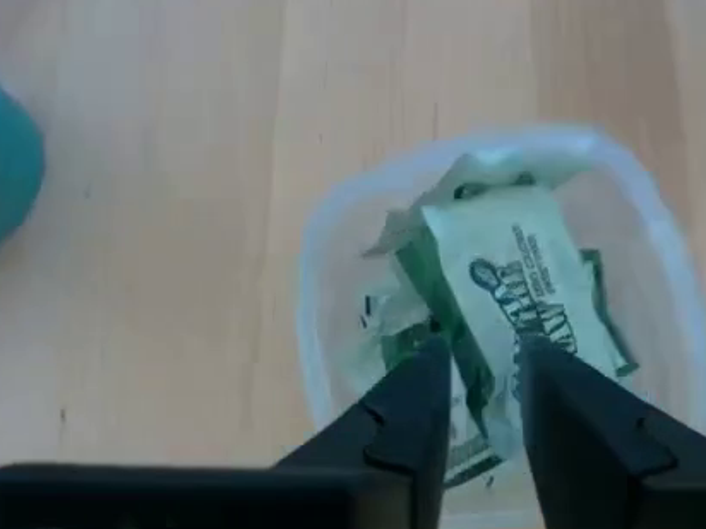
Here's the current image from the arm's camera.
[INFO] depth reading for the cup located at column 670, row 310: 11 cm
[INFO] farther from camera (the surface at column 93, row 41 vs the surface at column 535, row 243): The surface at column 93, row 41
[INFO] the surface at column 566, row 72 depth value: 19 cm
